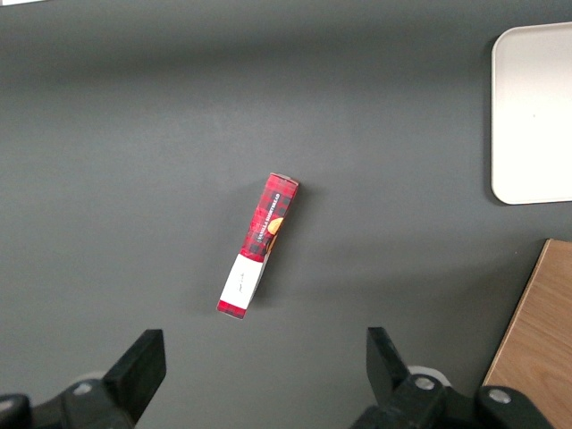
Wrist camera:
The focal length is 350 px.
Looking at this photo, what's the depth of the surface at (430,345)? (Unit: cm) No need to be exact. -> 57 cm
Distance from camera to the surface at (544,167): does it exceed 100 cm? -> no
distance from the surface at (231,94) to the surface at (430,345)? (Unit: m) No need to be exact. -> 0.52 m
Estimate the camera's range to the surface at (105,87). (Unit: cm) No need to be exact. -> 54 cm
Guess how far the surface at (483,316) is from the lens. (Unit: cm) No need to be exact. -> 56 cm
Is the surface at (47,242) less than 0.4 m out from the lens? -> no
